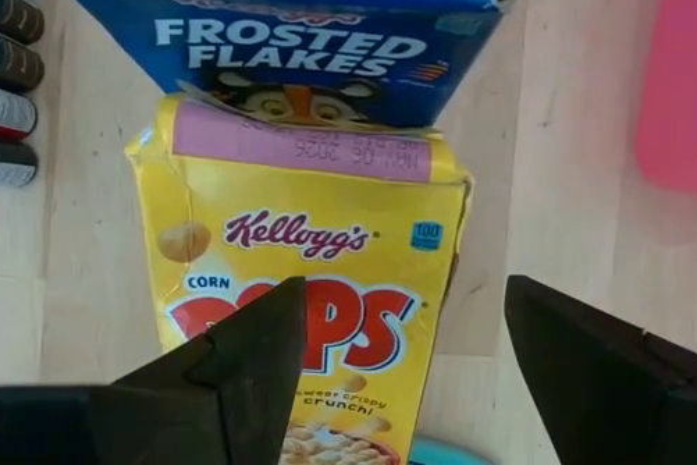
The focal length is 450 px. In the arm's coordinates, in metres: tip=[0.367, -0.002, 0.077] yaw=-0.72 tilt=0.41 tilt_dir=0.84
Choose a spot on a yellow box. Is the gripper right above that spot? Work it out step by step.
Yellow box: pixel (277, 202)
Spot straight below the gripper: (404, 292)
Error right in the image ≈ -0.029 m
Error up in the image ≈ 0.021 m
Image right, in the arm's axes = (cos(yaw), sin(yaw)) = (cos(-0.72), sin(-0.72)) = (0.752, -0.659)
Image up, in the arm's axes = (-sin(yaw), cos(yaw)) = (0.659, 0.752)
Move = error right × image right + error up × image up = -0.029 × (0.752, -0.659) + 0.021 × (0.659, 0.752) = (-0.008, 0.035) m
New position = tip + move = (0.367, -0.002) + (-0.008, 0.035) = (0.359, 0.033) m
Length of the move = √((-0.008)² + 0.035²) = 0.036 m
Lined up (within 0.02 m)? 0.036 ≥ 0.02, so no
